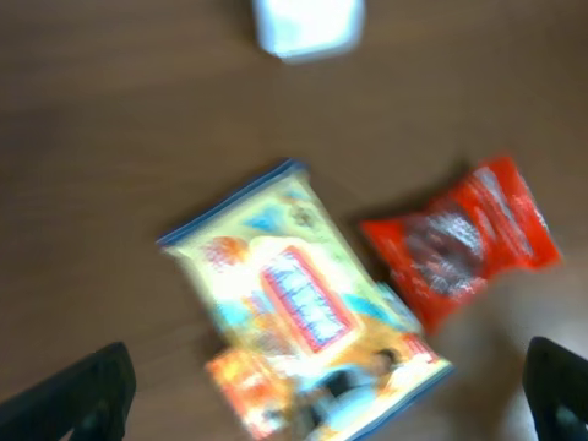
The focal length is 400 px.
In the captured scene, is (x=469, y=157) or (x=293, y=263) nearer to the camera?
(x=293, y=263)

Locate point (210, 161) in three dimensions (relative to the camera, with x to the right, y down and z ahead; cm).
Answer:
(-7.7, -5.5, 38.0)

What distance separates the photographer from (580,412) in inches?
2.72

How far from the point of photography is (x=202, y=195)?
37.4 cm

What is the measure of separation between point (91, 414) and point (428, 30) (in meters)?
0.46

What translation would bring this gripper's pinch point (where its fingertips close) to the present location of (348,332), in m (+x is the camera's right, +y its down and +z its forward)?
(0.034, 0.052, 0.208)

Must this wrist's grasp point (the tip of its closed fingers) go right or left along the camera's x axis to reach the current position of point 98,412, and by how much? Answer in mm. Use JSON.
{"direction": "left", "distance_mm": 48}

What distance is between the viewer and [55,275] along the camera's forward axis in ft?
1.17

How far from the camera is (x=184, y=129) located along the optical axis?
385 mm

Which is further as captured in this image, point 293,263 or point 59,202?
point 59,202

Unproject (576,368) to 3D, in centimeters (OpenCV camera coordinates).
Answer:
(5.6, 2.9, 7.3)

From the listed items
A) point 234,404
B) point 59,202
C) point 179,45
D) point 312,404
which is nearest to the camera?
point 312,404

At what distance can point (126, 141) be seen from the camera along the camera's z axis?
380 millimetres

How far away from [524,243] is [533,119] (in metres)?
0.15

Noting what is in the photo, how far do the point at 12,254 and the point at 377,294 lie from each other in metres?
0.31

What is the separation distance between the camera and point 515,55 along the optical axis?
418 mm

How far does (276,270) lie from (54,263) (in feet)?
0.63

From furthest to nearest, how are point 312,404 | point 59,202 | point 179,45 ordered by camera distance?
1. point 179,45
2. point 59,202
3. point 312,404

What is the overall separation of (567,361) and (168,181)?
1.147 feet

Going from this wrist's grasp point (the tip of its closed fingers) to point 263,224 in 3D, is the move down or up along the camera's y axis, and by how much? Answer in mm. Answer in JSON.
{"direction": "up", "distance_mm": 30}

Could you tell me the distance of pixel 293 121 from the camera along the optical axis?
1.283 ft

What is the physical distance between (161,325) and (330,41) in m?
0.32

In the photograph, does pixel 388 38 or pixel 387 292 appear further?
pixel 388 38

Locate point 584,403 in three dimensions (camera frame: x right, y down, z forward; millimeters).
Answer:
(54, 34, 68)

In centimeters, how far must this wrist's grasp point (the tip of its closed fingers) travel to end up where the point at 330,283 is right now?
22.0

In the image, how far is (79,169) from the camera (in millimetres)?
373

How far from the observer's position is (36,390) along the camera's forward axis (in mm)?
73
